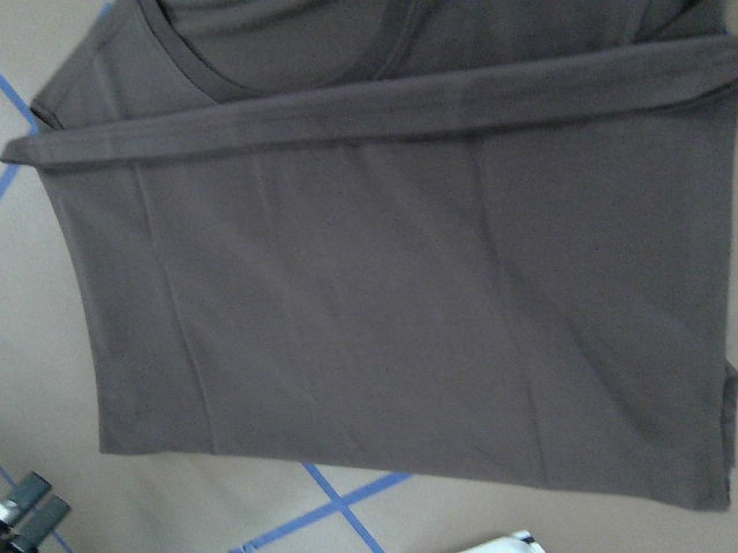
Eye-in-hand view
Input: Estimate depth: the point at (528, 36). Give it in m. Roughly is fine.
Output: 0.29 meters
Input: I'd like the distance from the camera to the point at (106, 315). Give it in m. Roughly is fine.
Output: 0.47 meters
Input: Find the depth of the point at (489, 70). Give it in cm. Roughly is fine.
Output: 30 centimeters
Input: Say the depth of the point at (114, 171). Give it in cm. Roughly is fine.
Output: 42 centimeters
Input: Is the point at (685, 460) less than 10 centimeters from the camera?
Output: No
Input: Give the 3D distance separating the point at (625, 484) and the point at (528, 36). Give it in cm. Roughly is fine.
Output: 29 centimeters
